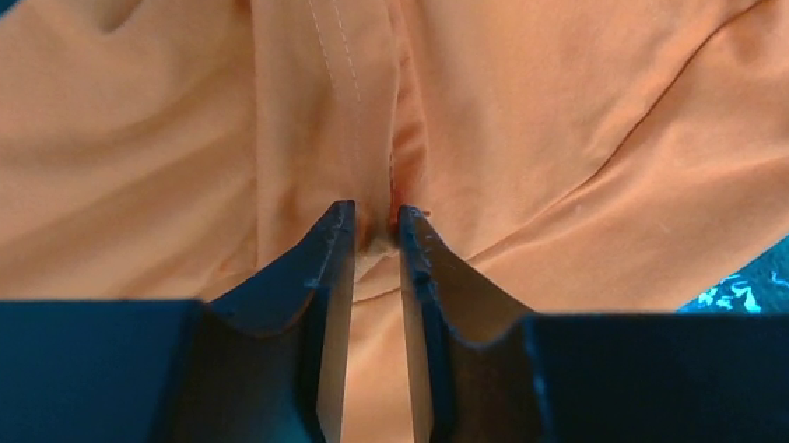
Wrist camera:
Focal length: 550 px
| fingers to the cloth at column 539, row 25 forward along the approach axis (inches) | 1.8 |
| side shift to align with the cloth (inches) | right by 1.8 |
